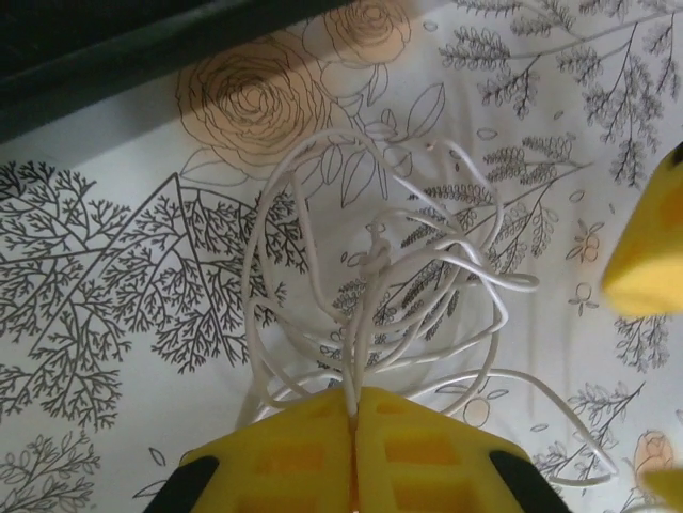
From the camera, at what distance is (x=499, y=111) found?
0.129 meters

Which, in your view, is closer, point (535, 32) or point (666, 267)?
point (666, 267)

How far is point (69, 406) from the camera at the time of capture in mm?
88

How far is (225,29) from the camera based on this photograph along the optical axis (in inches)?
3.01

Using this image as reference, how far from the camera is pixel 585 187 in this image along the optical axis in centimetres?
13.4

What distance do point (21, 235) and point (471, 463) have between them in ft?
0.328

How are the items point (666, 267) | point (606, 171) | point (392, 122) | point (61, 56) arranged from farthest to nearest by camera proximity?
point (606, 171) → point (392, 122) → point (666, 267) → point (61, 56)

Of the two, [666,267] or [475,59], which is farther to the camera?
[475,59]

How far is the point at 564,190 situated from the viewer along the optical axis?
13.2 cm

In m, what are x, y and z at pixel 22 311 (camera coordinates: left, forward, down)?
(0.069, 0.088, 0.012)

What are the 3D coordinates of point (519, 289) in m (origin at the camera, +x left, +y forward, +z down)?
(-0.051, 0.120, 0.009)

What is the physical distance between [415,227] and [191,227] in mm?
59

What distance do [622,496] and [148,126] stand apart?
16.9cm

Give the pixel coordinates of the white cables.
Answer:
(394,278)

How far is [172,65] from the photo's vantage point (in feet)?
0.250

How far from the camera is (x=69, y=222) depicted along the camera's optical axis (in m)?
0.092

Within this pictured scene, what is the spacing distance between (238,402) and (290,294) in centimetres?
2.8

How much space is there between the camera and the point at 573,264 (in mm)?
129
